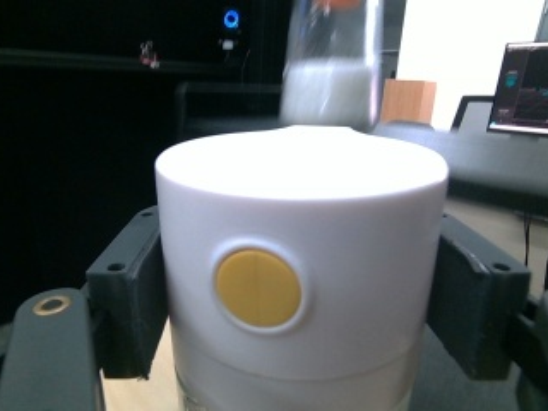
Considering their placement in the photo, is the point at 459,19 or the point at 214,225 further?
the point at 459,19

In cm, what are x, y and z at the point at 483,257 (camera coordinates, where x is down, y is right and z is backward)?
(1.0, 4.1, -7.4)

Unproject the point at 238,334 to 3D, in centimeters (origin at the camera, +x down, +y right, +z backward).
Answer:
(2.3, -0.6, -6.5)

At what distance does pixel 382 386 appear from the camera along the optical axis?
2.84 inches

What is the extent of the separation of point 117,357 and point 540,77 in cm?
179.5

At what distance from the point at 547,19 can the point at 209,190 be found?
3482 mm

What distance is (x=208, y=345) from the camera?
70 mm

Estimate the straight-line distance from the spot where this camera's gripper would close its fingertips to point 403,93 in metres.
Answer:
3.987

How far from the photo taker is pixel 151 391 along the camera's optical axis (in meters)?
0.462

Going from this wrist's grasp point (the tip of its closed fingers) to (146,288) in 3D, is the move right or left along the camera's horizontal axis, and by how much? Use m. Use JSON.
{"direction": "left", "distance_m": 0.029}

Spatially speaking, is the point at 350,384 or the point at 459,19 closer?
the point at 350,384

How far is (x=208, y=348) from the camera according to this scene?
0.070 metres

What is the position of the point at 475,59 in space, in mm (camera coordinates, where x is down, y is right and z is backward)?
(-1213, 1661, -3151)

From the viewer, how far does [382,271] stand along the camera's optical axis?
6.3cm

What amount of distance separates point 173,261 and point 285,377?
0.029 metres

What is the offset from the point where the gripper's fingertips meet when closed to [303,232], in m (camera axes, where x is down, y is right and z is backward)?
(-0.002, 0.001, 0.055)

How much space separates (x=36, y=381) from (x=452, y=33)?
3968 mm

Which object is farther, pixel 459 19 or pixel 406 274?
pixel 459 19

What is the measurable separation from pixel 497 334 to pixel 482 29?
3736 millimetres

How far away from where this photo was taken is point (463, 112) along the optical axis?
83.98 inches

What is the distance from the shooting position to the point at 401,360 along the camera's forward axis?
0.073 m

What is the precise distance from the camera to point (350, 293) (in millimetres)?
62

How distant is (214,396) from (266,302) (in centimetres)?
2.6

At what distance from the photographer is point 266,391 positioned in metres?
0.068

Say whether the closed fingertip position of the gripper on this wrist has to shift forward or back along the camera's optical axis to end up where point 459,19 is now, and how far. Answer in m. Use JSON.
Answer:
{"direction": "forward", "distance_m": 3.148}
